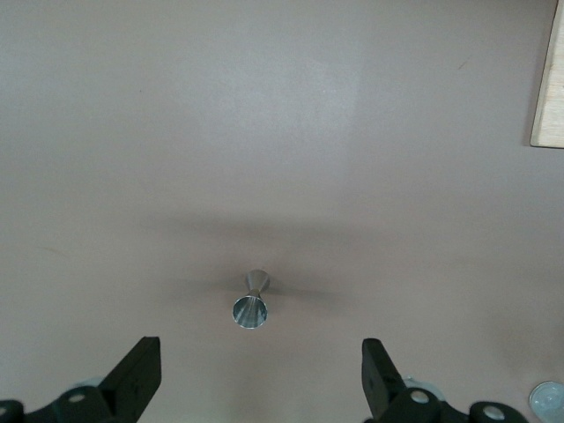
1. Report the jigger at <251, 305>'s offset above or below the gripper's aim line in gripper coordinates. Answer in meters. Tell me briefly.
Move 0.085 m down.
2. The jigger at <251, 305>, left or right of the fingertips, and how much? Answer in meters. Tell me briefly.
Something like 0.036 m left.
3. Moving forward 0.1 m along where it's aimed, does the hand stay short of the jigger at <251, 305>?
Yep.
